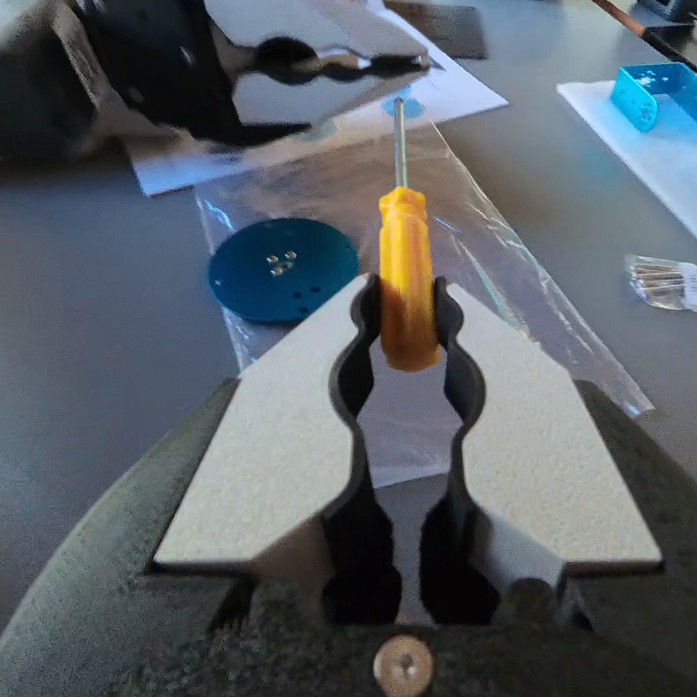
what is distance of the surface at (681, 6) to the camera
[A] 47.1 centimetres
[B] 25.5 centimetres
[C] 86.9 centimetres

[A]

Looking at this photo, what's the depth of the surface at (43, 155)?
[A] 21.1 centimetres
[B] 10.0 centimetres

[A]

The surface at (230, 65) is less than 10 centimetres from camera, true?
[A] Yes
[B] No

[B]

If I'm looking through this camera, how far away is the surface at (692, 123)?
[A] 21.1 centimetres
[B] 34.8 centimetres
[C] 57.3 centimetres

[B]

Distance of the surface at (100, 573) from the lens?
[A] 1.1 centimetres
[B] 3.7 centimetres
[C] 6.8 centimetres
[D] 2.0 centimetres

[C]

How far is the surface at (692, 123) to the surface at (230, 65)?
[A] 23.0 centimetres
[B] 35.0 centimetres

[B]

